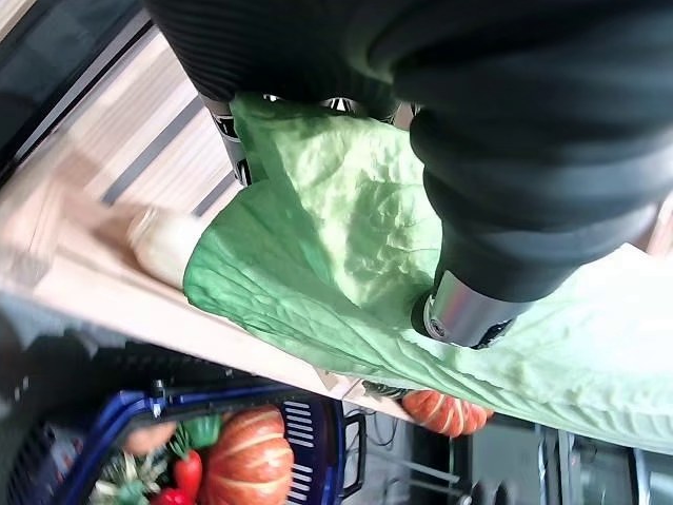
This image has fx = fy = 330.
(1) does the spot at (620, 17) exceed 6 centimeters in distance from the camera
Solution: No
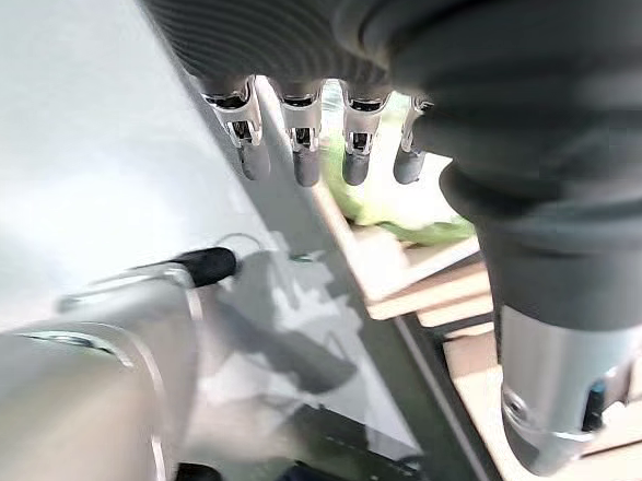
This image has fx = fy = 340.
(2) does the spot at (238, 255) exceed 160 centimeters in distance from the camera
Solution: No
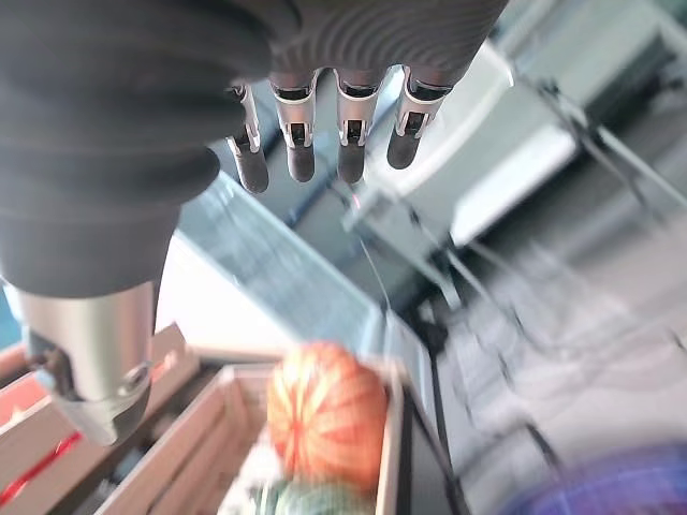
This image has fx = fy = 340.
(3) does the spot at (35, 206) exceed 4.1 centimeters in distance from the camera
Solution: Yes
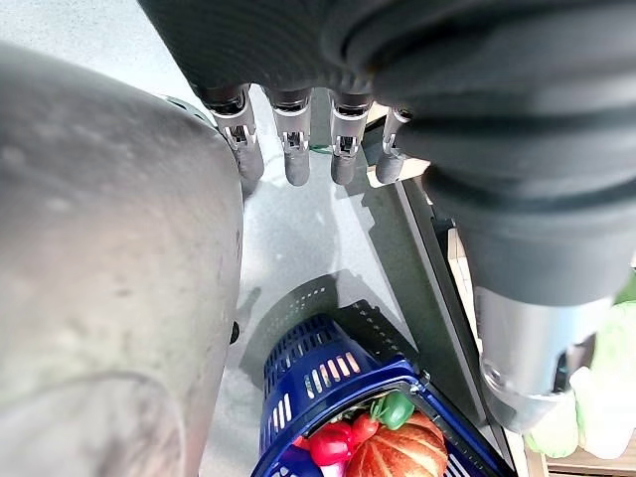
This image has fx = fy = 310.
(4) does the spot at (94, 305) exceed 4 centimeters in distance from the camera
Solution: Yes
